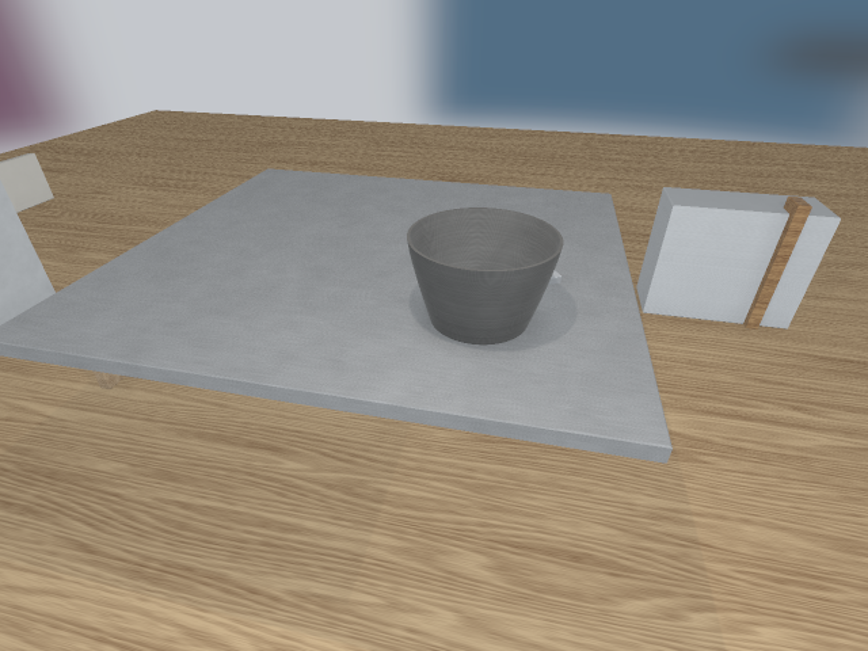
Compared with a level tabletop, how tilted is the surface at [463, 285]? Roughly 79°.
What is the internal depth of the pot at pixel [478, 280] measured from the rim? Roughly 14 centimetres.
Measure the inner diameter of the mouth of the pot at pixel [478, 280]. Roughly 23 centimetres.
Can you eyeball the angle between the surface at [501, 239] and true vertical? Roughly 13°.
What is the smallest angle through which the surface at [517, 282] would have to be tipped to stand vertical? Roughly 11°.
